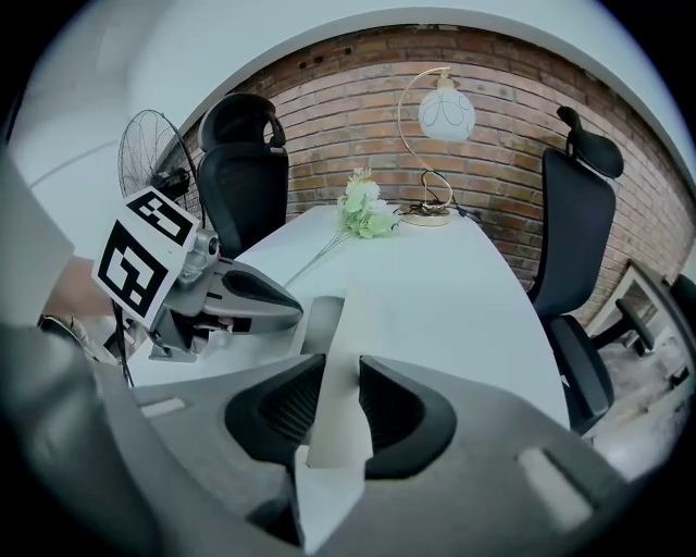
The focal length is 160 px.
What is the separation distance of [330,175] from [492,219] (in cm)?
69.6

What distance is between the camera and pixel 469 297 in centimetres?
20.4

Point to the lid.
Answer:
[336, 374]

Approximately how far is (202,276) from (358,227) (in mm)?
307

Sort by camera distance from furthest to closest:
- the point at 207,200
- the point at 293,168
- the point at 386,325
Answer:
the point at 293,168
the point at 207,200
the point at 386,325

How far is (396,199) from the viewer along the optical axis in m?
0.620

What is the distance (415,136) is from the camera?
18.01 inches

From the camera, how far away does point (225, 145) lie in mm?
252

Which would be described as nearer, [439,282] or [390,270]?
[439,282]

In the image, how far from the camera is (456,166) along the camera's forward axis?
469 mm

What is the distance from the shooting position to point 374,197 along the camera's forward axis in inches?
13.55

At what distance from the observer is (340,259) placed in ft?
1.035

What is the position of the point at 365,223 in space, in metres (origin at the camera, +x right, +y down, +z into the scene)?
(0.042, -0.115, 0.347)

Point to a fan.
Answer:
(153, 152)

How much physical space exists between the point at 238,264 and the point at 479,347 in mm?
290

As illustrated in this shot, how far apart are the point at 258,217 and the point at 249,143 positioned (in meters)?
0.221

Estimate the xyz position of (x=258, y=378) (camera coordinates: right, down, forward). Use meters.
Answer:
(-0.045, 0.051, 0.070)

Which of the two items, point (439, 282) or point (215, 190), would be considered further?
point (215, 190)

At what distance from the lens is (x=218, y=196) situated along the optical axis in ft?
0.906
